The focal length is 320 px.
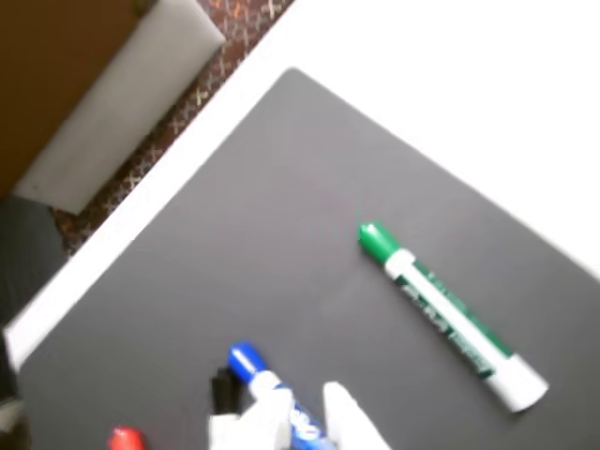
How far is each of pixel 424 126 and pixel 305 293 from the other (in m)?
0.145

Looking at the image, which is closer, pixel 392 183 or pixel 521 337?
pixel 521 337

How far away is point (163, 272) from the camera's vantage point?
28.9 centimetres

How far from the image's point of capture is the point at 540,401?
0.548 feet

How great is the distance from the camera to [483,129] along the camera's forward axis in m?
0.211

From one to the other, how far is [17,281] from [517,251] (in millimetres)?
1645

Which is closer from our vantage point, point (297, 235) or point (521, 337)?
point (521, 337)

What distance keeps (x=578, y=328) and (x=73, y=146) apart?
3.001 ft

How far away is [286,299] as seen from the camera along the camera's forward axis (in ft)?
0.779

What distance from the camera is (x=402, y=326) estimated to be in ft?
0.668

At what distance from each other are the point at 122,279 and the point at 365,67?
0.283 meters

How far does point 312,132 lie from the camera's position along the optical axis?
0.265 metres

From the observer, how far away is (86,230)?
85.9 cm

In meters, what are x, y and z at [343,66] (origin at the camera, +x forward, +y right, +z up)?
(0.268, 0.037, 0.134)

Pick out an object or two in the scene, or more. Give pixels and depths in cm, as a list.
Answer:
- green marker [452, 317]: 17.8 cm
- blue marker [258, 375]: 21.3 cm

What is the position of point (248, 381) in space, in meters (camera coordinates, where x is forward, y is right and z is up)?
(0.217, -0.033, -0.101)

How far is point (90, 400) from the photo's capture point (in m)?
0.281
